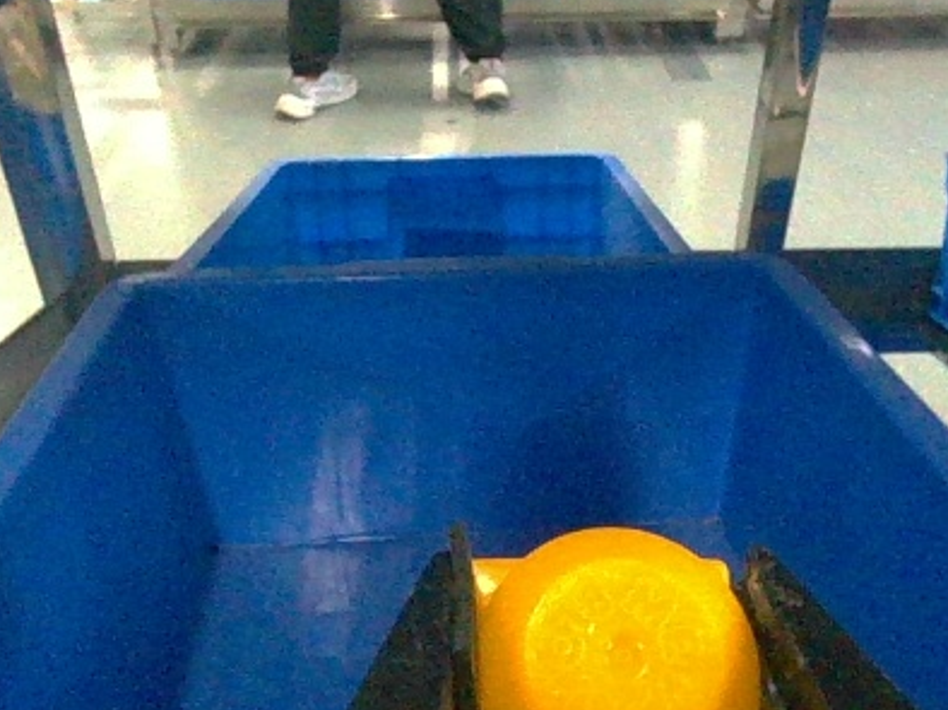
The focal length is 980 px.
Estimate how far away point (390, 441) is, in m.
0.56
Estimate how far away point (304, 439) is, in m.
0.56
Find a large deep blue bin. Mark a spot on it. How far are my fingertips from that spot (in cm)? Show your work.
Where the fingertips would meet: at (597, 596), depth ≈ 10.0 cm
Large deep blue bin: at (309, 213), depth ≈ 94.4 cm
Forward = object depth - fingertip depth = 94.4 - 10.0 = 84.4 cm
Right of the fingertips ≈ -20.6 cm
Down from the fingertips ≈ -18.1 cm
Distance = √(forward² + right² + down²) = √(84.4² + (-20.6)² + (-18.1)²) = 88.7 cm
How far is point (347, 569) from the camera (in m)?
0.56
